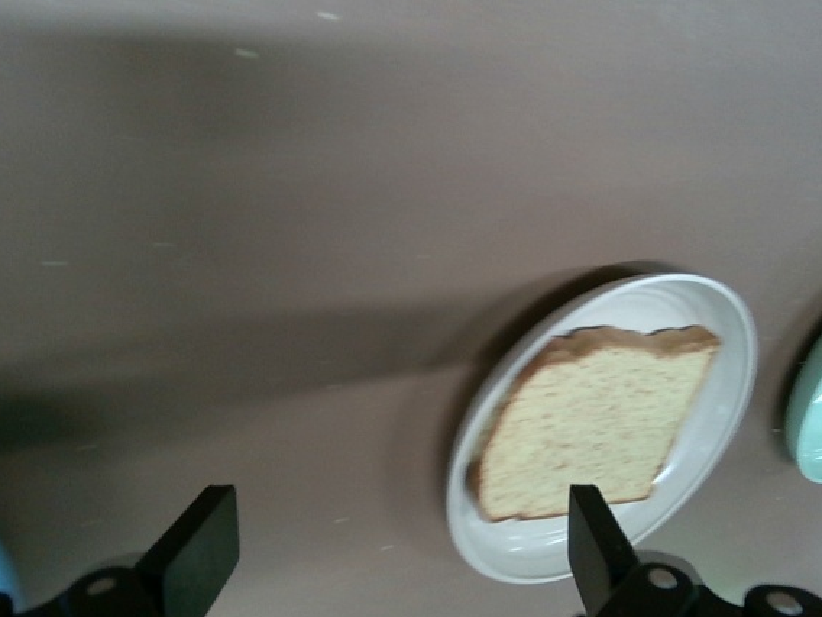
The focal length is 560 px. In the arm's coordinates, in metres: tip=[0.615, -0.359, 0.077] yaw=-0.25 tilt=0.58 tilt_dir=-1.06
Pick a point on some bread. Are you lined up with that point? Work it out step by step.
Bread: pixel (595, 425)
Going straight down, the gripper lands at: (328, 345)
Error right in the image ≈ 0.129 m
Error up in the image ≈ -0.076 m
Image right, in the arm's axes = (cos(yaw), sin(yaw)) = (cos(-0.25), sin(-0.25)) = (0.969, -0.247)
Image up, in the arm's axes = (-sin(yaw), cos(yaw)) = (0.247, 0.969)
Move = error right × image right + error up × image up = 0.129 × (0.969, -0.247) + (-0.076) × (0.247, 0.969) = (0.106, -0.106) m
Goal = tip + move = (0.615, -0.359) + (0.106, -0.106) = (0.721, -0.465) m
Length of the move = √(0.106² + (-0.106)²) = 0.150 m
Lined up (within 0.02 m)? 0.150 ≥ 0.02, so no
